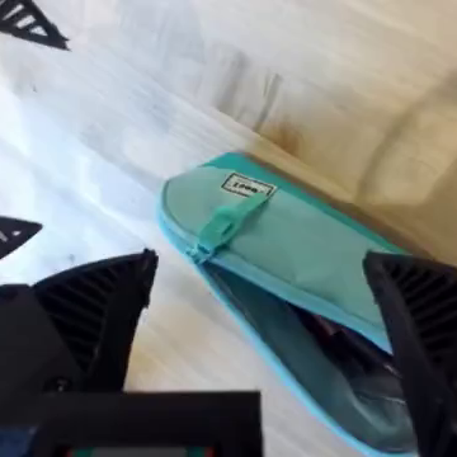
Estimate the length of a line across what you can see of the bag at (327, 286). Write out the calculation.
Real size ≈ 10.4 cm
Opposite edges: (256, 344), (384, 240)
Size in the image = √((384 − 256)² + (344 − 240)²) = 165 px
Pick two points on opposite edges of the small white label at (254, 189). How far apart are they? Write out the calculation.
Real size ≈ 3.3 cm
Opposite edges: (226, 180), (271, 195)
Size in the image = √((271 − 226)² + (195 − 180)²) = 47 px
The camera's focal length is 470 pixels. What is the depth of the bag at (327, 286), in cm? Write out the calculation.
Depth = focal length × real size / size in the image = 470 × 10.4 / 165 = 29.6 cm
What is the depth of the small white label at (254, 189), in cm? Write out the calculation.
Depth = focal length × real size / size in the image = 470 × 3.3 / 47 = 33.0 cm
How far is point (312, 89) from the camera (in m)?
0.33
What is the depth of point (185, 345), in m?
0.42
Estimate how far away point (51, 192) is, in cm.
44.5
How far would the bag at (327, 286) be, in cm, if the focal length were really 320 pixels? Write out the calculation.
Depth = focal length × real size / size in the image = 320 × 10.4 / 165 = 20.2 cm
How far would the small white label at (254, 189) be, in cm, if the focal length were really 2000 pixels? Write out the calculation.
Depth = focal length × real size / size in the image = 2000 × 3.3 / 47 = 140.4 cm
